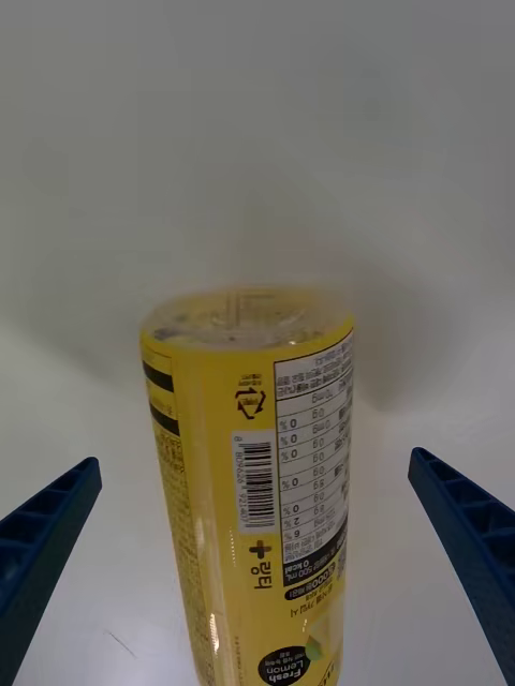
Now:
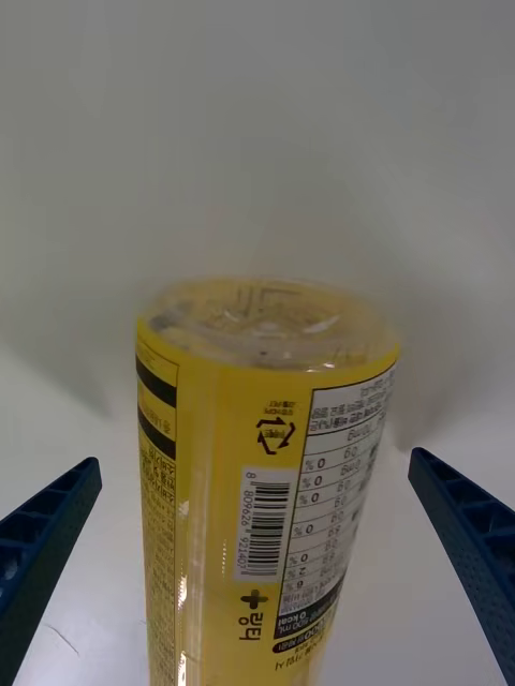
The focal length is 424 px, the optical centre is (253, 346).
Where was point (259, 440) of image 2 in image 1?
[238, 408]
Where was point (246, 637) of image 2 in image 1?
[259, 585]
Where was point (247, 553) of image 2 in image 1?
[247, 507]
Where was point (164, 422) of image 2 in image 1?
[167, 406]
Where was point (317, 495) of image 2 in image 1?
[295, 451]
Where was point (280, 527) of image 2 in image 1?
[270, 482]
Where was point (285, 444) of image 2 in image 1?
[260, 409]
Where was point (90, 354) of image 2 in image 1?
[111, 371]
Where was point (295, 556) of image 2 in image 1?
[288, 507]
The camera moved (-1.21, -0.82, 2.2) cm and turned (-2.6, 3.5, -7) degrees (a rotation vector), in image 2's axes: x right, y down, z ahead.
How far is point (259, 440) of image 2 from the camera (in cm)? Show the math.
In image 1: (238, 408)
Lens distortion: small
Without the rotation = (238, 408) rotated by (2.6, -3.5, 7) degrees = (206, 385)
Parallax in y = 385 - 440 = -55 px
Pixels from centre = 385 - 346 = 39 px
Depth = (focal length × move down - pixels from centre × move ahead) / parallax = (424 × (-0.82) - 39 × 2.2) / (-55) = (-347.68 - 85.8) / (-55) = -433.48 / (-55) = 7.9 cm
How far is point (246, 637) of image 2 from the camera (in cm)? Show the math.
In image 1: (259, 585)
Lens distortion: too large to triangulate
Depth by eye ≈ 10.4 cm
